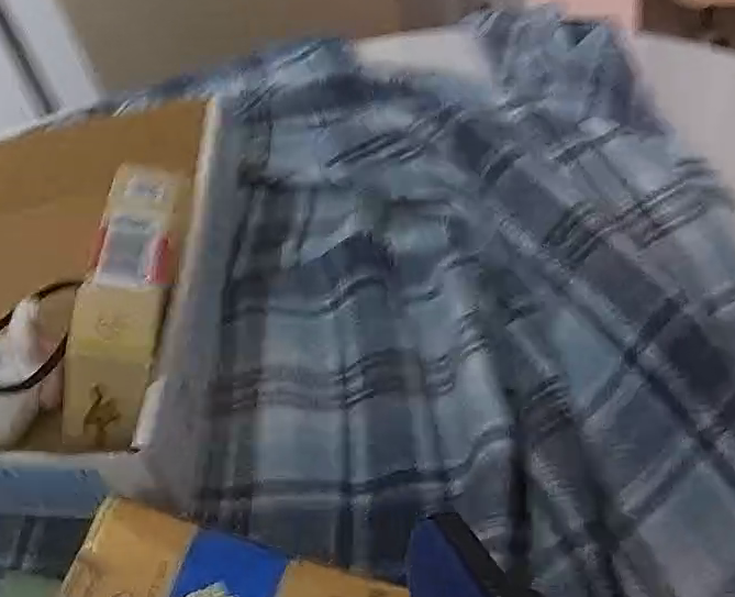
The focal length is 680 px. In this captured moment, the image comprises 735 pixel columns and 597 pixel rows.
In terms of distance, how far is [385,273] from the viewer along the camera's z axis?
249mm

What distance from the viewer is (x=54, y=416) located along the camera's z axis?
21.5cm

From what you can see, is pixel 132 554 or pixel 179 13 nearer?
pixel 132 554

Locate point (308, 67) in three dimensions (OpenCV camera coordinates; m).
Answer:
(-0.029, -0.135, 0.382)

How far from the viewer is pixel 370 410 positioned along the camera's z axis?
0.689 feet

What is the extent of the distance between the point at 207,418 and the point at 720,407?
0.156m

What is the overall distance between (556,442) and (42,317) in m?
0.170

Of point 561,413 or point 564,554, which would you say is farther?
point 561,413

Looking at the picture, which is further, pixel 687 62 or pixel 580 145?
pixel 687 62

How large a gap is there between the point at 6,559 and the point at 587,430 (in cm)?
18.0

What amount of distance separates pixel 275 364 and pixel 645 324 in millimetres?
122

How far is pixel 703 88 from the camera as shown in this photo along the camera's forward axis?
330 millimetres

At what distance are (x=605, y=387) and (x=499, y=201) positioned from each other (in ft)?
0.234

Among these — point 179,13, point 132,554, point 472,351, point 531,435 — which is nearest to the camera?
point 132,554

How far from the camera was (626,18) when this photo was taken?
1.171 meters

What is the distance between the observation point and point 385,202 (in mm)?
272

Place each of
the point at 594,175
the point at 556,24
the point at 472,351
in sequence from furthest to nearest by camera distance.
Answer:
the point at 556,24
the point at 594,175
the point at 472,351

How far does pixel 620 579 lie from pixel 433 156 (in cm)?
16.5

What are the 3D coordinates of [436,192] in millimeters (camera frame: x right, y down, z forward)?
(28, -40, 261)

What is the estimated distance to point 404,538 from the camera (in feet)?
0.588

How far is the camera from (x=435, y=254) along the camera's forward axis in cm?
24.9

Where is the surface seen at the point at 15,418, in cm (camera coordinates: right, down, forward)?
(-11.7, 4.1, 20.3)

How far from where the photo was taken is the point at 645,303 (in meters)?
0.179
